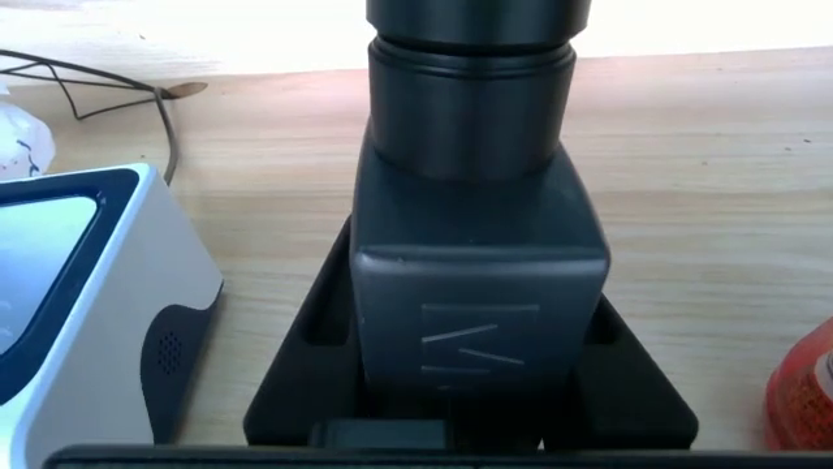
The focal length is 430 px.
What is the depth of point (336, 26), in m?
0.408
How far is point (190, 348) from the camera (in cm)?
16.3
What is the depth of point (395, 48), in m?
0.060
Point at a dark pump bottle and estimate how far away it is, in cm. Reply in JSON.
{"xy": [482, 254], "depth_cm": 5.7}
